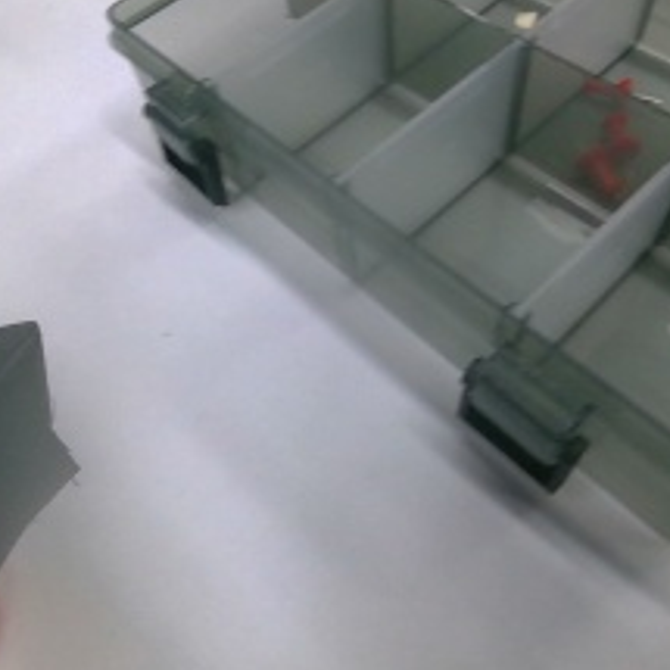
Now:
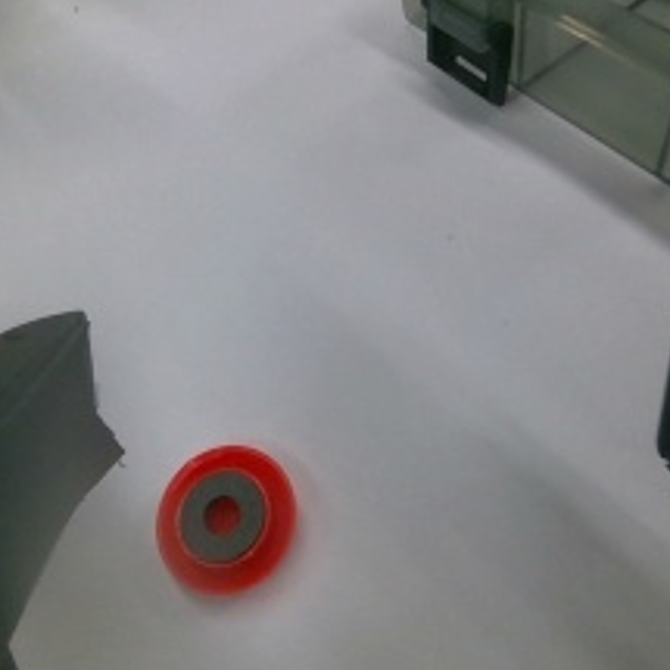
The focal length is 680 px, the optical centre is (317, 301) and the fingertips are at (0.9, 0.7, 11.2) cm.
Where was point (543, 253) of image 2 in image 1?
[245, 350]
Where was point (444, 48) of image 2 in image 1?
[170, 154]
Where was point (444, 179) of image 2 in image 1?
[169, 277]
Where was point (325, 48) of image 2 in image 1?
[82, 143]
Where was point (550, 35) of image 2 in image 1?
[248, 155]
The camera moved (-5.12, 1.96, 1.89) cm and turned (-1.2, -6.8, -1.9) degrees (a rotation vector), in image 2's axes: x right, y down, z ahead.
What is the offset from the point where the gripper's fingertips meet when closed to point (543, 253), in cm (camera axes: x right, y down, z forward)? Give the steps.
In image 1: (245, 350)
Lens distortion: small
Corrected for the turn = (245, 350) rotated by (1.2, 6.8, 1.9) degrees = (325, 334)
Disparity in x = 325 − 543 = -218 px
Pixels from centre = 325 − 317 = 8 px
Depth = (focal length × move right − pixels from centre × move ahead) ÷ disparity = (680 × (-5.12) − 8 × 1.89) ÷ (-218) = (-3481.6 − 15.12) ÷ (-218) = -3496.72 ÷ (-218) = 16.0 cm
Right of the camera = (x − centre x) × depth ÷ focal length = (543 − 317) × 16.0 ÷ 680 = 5.3 cm
Down from the camera = (y − centre y) × depth ÷ focal length = (253 − 301) × 16.0 ÷ 680 = -1.1 cm
Offset = (right, down, depth) − fingertips = (5.3, -1.1, 16.0) − (0.9, 0.7, 11.2) = (4.4, -1.8, 4.8) cm
Between the fingers? no
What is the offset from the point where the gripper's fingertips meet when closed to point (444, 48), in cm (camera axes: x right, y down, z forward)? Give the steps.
In image 1: (170, 154)
Lens distortion: small
Corrected for the turn = (170, 154) rotated by (1.2, 6.8, 1.9) degrees = (257, 138)
Disparity in x = 257 − 444 = -187 px
Pixels from centre = 257 − 317 = -60 px
Depth = (focal length × move right − pixels from centre × move ahead) ÷ disparity = (680 × (-5.12) − (-60) × 1.89) ÷ (-187) = (-3481.6 − (-113.4)) ÷ (-187) = -3368.2 ÷ (-187) = 18.0 cm
Right of the camera = (x − centre x) × depth ÷ focal length = (444 − 317) × 18.0 ÷ 680 = 3.4 cm
Down from the camera = (y − centre y) × depth ÷ focal length = (48 − 301) × 18.0 ÷ 680 = -6.7 cm
Offset = (right, down, depth) − fingertips = (3.4, -6.7, 18.0) − (0.9, 0.7, 11.2) = (2.5, -7.4, 6.8) cm
Between the fingers? no
